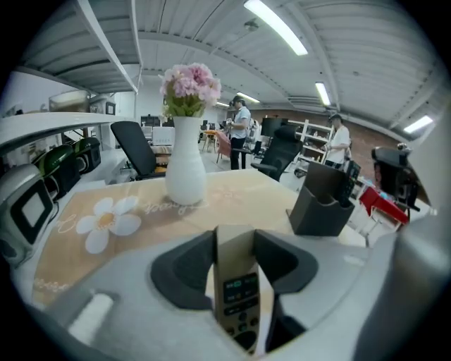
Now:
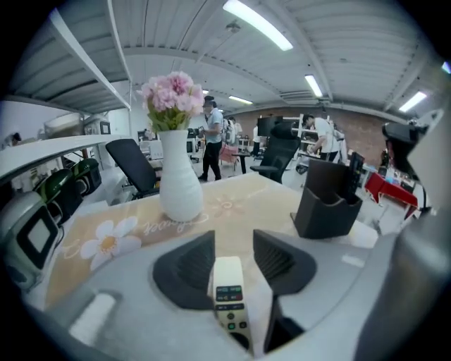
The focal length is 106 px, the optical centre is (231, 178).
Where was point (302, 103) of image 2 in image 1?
[309, 109]
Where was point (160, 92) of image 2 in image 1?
[182, 79]
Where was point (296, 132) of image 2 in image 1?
[299, 136]
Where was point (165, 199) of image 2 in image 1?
[171, 181]
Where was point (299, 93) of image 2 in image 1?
[308, 99]
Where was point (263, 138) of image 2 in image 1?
[265, 138]
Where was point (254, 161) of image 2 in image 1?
[254, 159]
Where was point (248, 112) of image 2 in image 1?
[254, 110]
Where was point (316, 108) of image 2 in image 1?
[322, 115]
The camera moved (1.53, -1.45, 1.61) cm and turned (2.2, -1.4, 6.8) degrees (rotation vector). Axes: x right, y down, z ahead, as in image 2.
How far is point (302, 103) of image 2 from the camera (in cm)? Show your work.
Same point in image 1: (309, 109)
Lens distortion: too large to triangulate
Depth ≈ 330.0 cm
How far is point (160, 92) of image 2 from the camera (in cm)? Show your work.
Same point in image 1: (182, 79)
Lens distortion: too large to triangulate
Depth ≈ 12.1 cm
